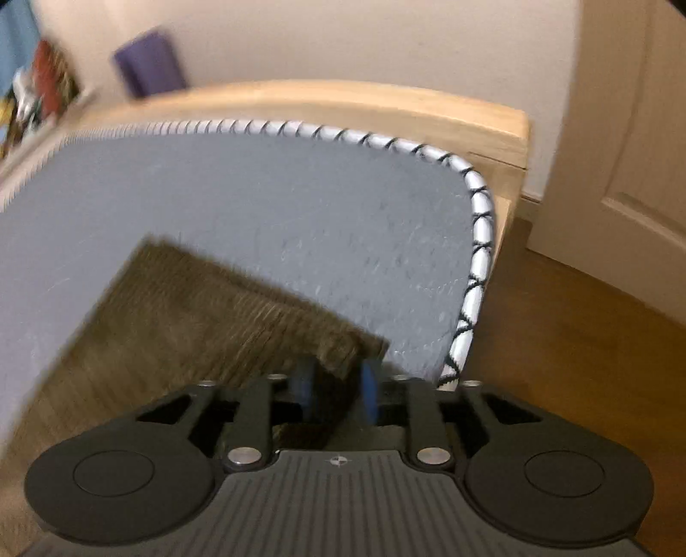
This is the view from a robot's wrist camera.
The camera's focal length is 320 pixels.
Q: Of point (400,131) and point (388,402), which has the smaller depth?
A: point (388,402)
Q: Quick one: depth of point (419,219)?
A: 27.9 cm
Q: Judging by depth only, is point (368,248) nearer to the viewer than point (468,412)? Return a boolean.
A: false
